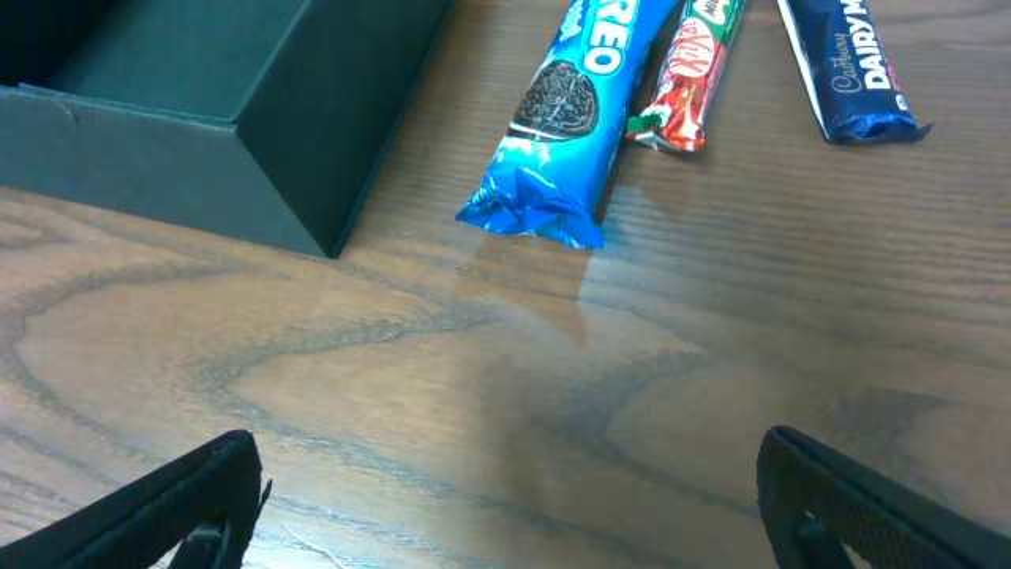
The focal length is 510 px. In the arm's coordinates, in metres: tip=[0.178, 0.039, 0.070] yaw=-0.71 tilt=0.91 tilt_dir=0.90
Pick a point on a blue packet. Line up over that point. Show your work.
Blue packet: pixel (858, 101)
Going straight down, the gripper lands at: (515, 503)
Offset right in the picture ≈ 0.145 m
Offset up in the picture ≈ 0.152 m
Picture right, in the arm's axes = (cos(yaw), sin(yaw)) = (cos(-0.71), sin(-0.71)) = (0.758, -0.652)
Picture up, in the arm's axes = (-sin(yaw), cos(yaw)) = (0.652, 0.758)
Move = offset right × picture right + offset up × picture up = 0.145 × (0.758, -0.652) + 0.152 × (0.652, 0.758) = (0.209, 0.021) m
New position = tip + move = (0.178, 0.039) + (0.209, 0.021) = (0.387, 0.060) m
Length of the move = √(0.209² + 0.021²) = 0.210 m
Already lined up (within 0.02 m)? 0.210 ≥ 0.02, so no
